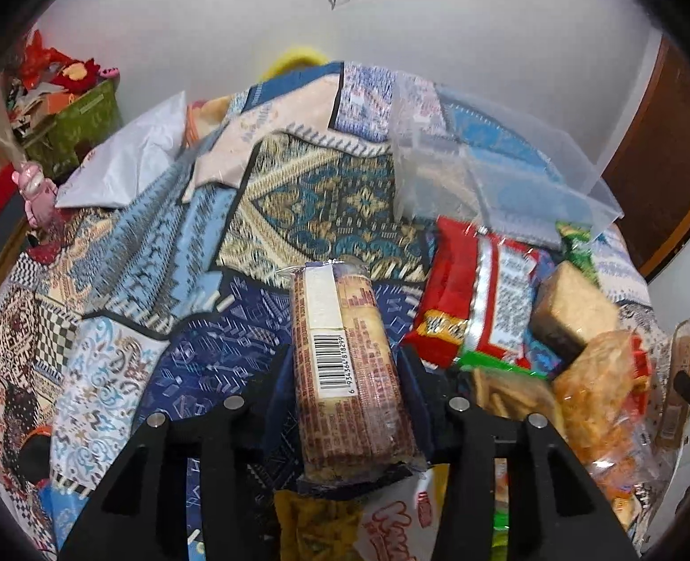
Q1. Would you say the surface at (x=354, y=472) lies more than 0.06 m from where the camera is? True or false?
A1. true

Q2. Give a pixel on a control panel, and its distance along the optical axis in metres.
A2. The camera can't see the control panel from here.

Q3. Point to a white plastic bag, then give the depth in metres.
A3. (x=134, y=159), 0.460 m

Q4. does the surface at (x=266, y=202) exceed 0.41 m in distance from the camera
True or false?
A4. false

Q5. Where in the image do you see a patterned bedspread, and how far from the camera (in metres)?
A5. (x=303, y=208), 0.243 m

Q6. Is there a long biscuit pack in view? True or false?
A6. true

